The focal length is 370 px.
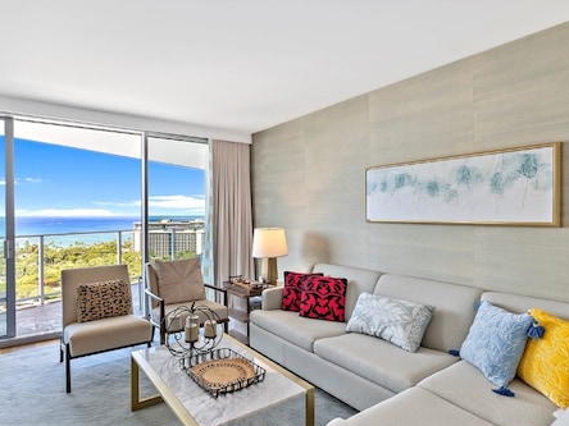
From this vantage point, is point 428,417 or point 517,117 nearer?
point 428,417

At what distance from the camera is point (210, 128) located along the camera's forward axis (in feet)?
15.5

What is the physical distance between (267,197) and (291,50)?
249 cm

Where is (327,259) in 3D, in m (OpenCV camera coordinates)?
(0.46, 0.50, 4.04)

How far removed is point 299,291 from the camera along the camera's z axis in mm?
3487

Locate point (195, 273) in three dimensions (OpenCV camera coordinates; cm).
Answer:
(-96, 65, 394)

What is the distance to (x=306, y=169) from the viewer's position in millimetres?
4285

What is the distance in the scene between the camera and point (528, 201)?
2508mm

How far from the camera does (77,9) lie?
6.75ft

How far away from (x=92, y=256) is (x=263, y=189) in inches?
98.9

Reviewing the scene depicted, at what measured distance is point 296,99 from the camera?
3727 mm

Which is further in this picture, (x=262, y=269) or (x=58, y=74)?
(x=262, y=269)

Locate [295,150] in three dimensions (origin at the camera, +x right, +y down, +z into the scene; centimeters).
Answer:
(12, -74, 445)

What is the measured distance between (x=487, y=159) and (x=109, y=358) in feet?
11.5

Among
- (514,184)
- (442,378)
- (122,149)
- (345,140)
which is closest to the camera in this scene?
(442,378)

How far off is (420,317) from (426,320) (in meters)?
0.04

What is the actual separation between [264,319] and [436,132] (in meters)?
2.14

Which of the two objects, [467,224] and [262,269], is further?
[262,269]

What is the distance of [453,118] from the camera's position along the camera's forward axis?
293cm

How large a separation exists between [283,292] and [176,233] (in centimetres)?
205

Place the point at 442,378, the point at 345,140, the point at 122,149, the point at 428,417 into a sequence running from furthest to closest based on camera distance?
the point at 122,149
the point at 345,140
the point at 442,378
the point at 428,417

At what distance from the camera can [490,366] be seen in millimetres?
2060

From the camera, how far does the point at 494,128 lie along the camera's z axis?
106 inches
